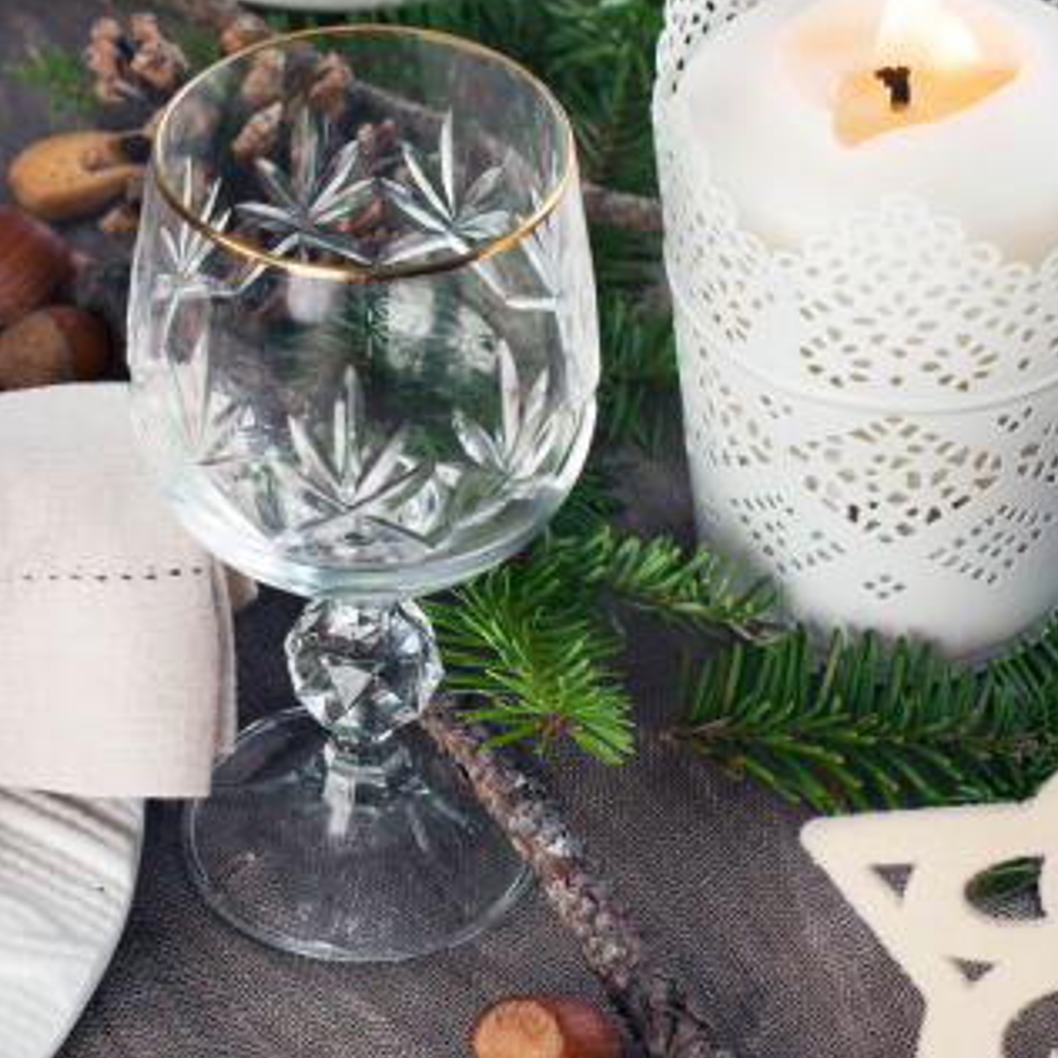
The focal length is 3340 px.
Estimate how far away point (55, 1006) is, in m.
0.508
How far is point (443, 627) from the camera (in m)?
0.557
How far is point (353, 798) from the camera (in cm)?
55.8
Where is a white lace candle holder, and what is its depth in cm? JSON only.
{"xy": [895, 353], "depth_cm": 52.0}
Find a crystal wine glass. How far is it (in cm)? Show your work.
Pixel: (363, 436)
Opposite edges: (349, 959), (369, 28)
Apparent size = √((369 − 349)² + (959 − 28)²) = 931 px
Physical size ≈ 14.3 cm
Distance = focal length × physical size / apparent size = 3340 × 14.3 / 931 = 51.3 cm
